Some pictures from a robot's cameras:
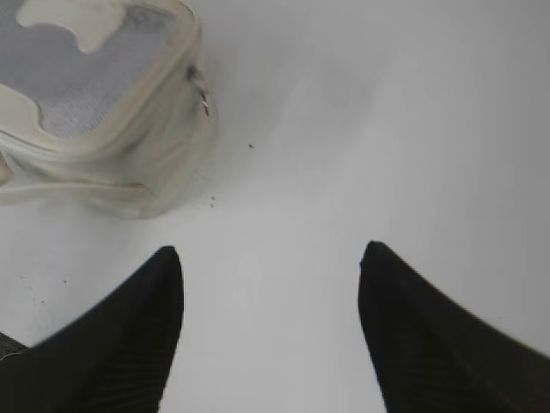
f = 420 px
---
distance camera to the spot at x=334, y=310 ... 363 mm
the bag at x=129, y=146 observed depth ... 276 mm
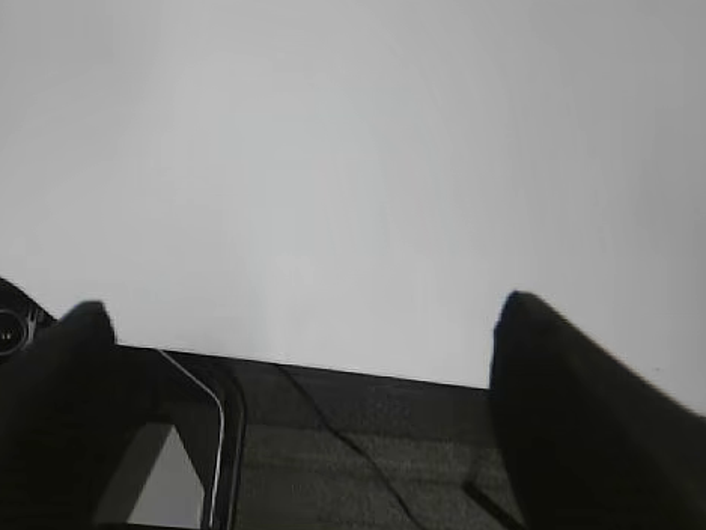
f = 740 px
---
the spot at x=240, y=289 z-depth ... 312 mm
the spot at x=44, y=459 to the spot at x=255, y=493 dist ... 884 mm
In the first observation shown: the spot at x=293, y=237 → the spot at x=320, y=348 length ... 96 mm
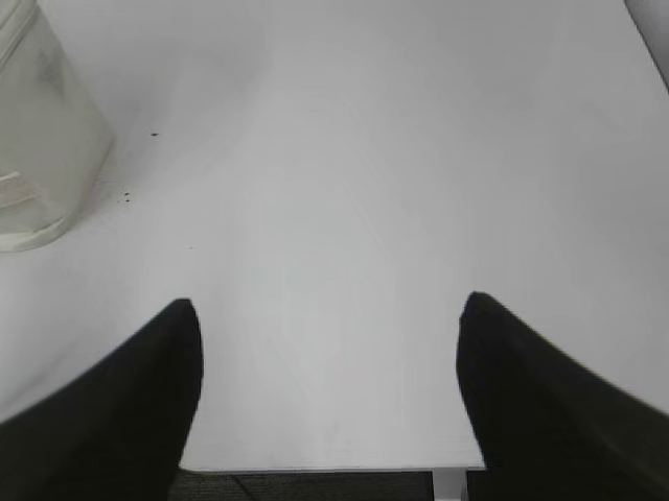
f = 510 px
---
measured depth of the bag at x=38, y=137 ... 341 mm
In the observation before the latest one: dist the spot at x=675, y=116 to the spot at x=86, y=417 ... 297 mm
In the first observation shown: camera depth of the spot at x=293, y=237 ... 381 mm
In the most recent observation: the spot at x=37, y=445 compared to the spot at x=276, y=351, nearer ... The spot at x=37, y=445
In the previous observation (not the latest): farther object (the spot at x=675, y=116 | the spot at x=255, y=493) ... The spot at x=255, y=493
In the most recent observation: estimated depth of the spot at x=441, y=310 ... 351 mm
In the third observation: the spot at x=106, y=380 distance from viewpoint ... 84 mm
